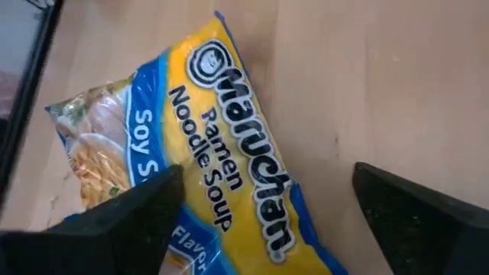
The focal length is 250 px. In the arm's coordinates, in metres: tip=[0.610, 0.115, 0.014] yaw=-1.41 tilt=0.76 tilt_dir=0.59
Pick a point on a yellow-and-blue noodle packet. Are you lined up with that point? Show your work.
Yellow-and-blue noodle packet: pixel (177, 114)
Going straight down, the gripper lands at: (268, 180)
Offset right in the image: about -0.032 m
Offset up in the image: about 0.026 m
Image right, in the arm's axes = (cos(yaw), sin(yaw)) = (cos(-1.41), sin(-1.41)) = (0.160, -0.987)
Image up, in the arm's axes = (-sin(yaw), cos(yaw)) = (0.987, 0.160)
Move = offset right * image right + offset up * image up = -0.032 * (0.160, -0.987) + 0.026 * (0.987, 0.160) = (0.021, 0.036) m
New position = tip + move = (0.610, 0.115) + (0.021, 0.036) = (0.631, 0.151) m
Distance to move = sqrt(0.021^2 + 0.036^2) = 0.042 m
Lined up (within 0.02 m)? 0.042 >= 0.02, so no
